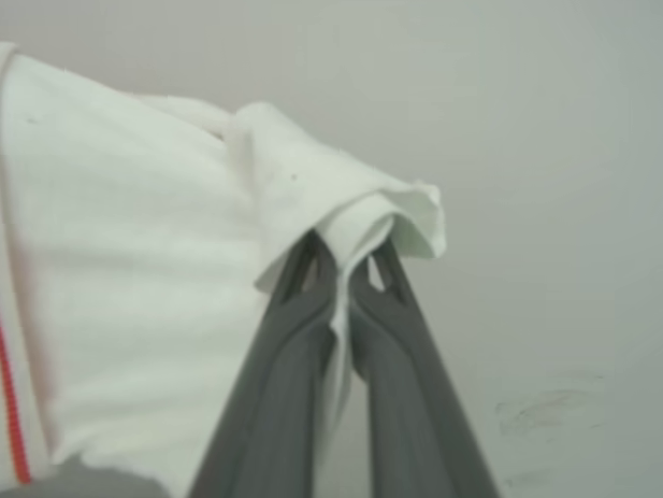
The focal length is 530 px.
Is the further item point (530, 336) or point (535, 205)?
point (530, 336)

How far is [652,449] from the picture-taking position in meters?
0.536

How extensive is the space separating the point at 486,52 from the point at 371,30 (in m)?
0.078

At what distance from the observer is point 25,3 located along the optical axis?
0.306 metres

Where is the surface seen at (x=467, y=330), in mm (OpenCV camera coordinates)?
(113, 67, 444)

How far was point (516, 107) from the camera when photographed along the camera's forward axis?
13.88 inches

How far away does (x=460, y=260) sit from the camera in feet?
1.345

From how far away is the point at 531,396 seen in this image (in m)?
0.484

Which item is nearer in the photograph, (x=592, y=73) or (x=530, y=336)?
(x=592, y=73)

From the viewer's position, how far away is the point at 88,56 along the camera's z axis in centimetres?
32.3

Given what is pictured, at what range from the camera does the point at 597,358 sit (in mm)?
468

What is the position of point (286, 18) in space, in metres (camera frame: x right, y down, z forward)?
(-0.029, -0.145, 0.318)

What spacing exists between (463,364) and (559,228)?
14.2 centimetres

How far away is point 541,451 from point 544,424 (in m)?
0.038

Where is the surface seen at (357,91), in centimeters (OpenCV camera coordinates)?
(1.7, -10.5, 34.3)

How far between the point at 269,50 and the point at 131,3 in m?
0.088

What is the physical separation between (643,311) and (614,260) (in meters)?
0.063

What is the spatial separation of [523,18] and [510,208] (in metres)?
0.135

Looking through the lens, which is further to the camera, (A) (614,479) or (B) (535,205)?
(A) (614,479)

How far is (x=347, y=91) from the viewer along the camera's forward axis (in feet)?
1.123

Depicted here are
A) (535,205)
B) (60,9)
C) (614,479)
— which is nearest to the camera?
(60,9)

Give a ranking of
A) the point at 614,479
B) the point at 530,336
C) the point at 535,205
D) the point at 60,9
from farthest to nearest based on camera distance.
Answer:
the point at 614,479 → the point at 530,336 → the point at 535,205 → the point at 60,9

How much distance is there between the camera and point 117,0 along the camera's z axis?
308 millimetres
